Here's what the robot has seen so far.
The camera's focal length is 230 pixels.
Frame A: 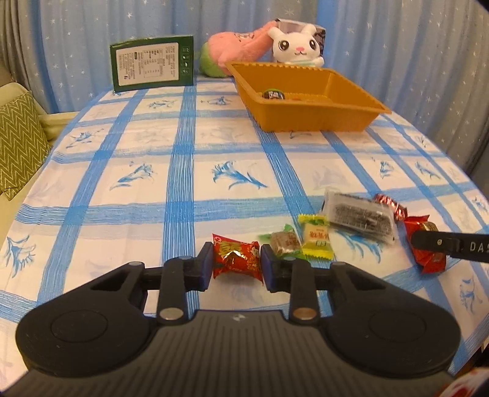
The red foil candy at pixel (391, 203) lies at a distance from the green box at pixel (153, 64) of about 538 millimetres.
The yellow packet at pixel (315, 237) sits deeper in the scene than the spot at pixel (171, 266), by 96 millimetres.
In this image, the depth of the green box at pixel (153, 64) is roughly 445 millimetres.
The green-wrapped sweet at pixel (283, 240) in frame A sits 178 millimetres from the camera.
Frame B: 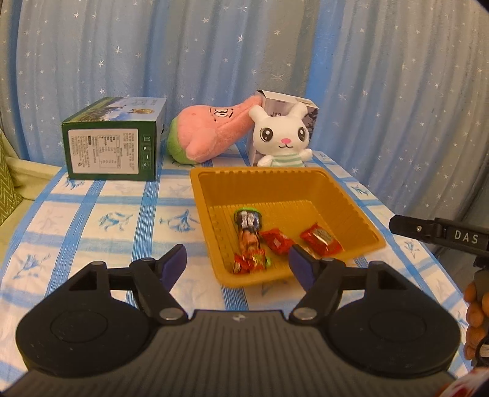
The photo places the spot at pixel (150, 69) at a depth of 656 millimetres.
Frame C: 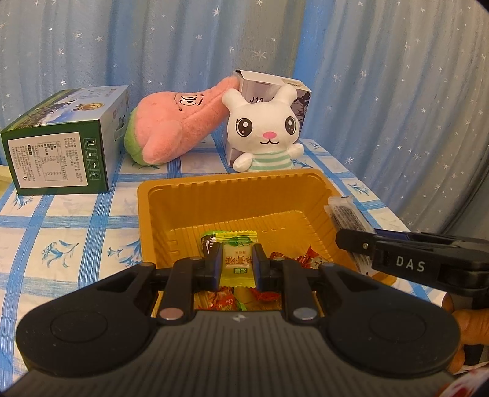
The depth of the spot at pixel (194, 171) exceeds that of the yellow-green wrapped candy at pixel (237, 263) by 296 millimetres.
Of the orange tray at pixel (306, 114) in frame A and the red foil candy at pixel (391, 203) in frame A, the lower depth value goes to the red foil candy.
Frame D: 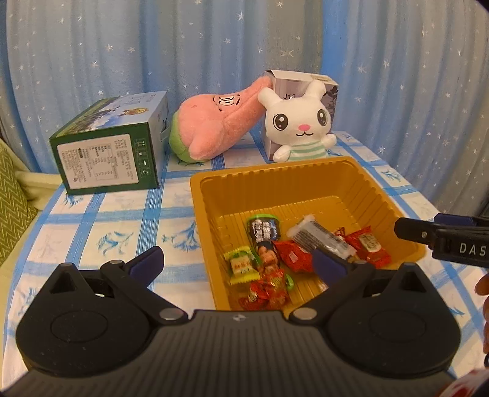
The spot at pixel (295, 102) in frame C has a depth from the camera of 396 millimetres.
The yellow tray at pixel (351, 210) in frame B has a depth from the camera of 367 millimetres.
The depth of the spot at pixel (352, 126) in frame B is 718 millimetres.
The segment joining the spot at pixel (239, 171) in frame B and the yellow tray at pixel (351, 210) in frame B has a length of 208 millimetres.
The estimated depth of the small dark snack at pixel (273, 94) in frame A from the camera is 410 millimetres.
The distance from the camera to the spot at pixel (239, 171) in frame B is 383 millimetres.
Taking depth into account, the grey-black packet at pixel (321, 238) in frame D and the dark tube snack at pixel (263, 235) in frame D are 75 millimetres apart.
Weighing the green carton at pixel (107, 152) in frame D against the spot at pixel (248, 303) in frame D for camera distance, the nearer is the spot at pixel (248, 303) in frame D.
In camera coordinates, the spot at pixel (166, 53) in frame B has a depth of 631 millimetres.
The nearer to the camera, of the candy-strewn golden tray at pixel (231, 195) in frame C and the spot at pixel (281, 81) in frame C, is the candy-strewn golden tray at pixel (231, 195) in frame C.
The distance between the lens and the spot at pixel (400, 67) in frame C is 500 millimetres.
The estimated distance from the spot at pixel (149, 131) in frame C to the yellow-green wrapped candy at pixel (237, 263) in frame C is 303 millimetres.
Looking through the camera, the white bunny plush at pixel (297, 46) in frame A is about 458 millimetres away.
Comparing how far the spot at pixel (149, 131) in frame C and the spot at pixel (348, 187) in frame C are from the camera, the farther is the spot at pixel (348, 187) in frame C.
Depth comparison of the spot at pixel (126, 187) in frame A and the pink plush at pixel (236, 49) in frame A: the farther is the pink plush at pixel (236, 49) in frame A.
